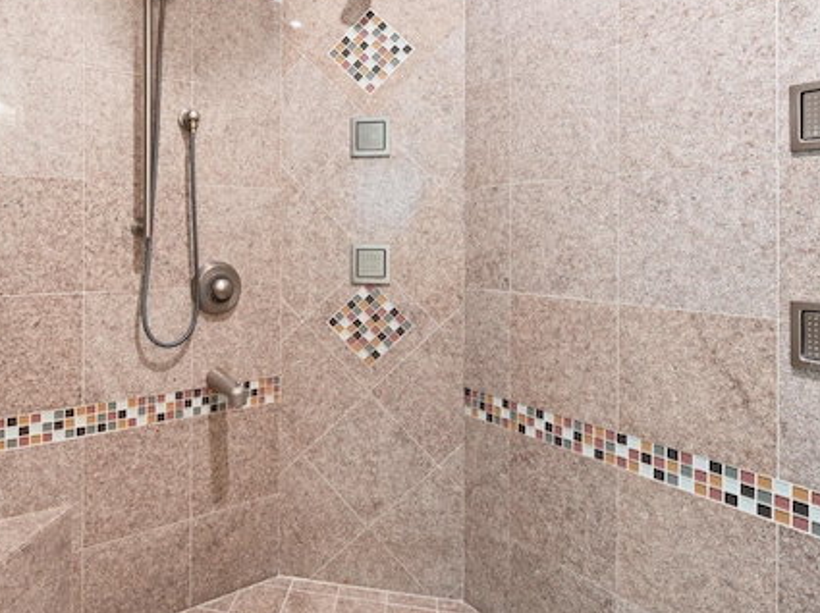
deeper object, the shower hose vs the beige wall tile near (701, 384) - The shower hose.
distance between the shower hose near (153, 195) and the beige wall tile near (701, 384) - 1.31 m.
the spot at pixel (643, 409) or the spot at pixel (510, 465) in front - The spot at pixel (643, 409).
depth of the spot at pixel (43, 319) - 1.85 m.
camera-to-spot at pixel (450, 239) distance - 2.15 m.
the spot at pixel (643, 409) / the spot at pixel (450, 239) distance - 0.69 m.
